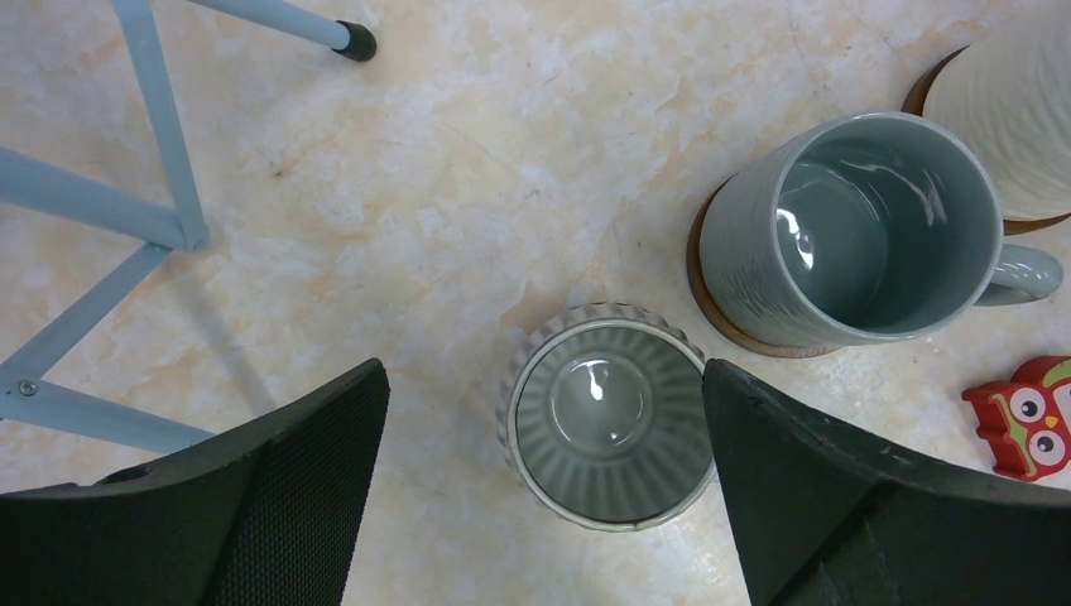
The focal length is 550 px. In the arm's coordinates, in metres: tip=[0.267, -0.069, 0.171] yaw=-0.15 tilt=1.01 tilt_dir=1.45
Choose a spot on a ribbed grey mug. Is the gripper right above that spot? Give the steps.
Ribbed grey mug: at (853, 253)
Where the gripper would land: (559, 376)
Error right in the image ≈ 0.158 m
Error up in the image ≈ 0.065 m
Image right, in the arm's axes = (cos(yaw), sin(yaw)) = (cos(-0.15), sin(-0.15)) = (0.989, -0.149)
Image up, in the arm's axes = (-sin(yaw), cos(yaw)) = (0.149, 0.989)
Move = error right × image right + error up × image up = 0.158 × (0.989, -0.149) + 0.065 × (0.149, 0.989) = (0.166, 0.041) m
Goal = tip + move = (0.267, -0.069) + (0.166, 0.041) = (0.433, -0.028) m
Distance to move = √(0.166² + 0.041²) = 0.171 m
Lined up (within 0.02 m)? 0.171 ≥ 0.02, so no
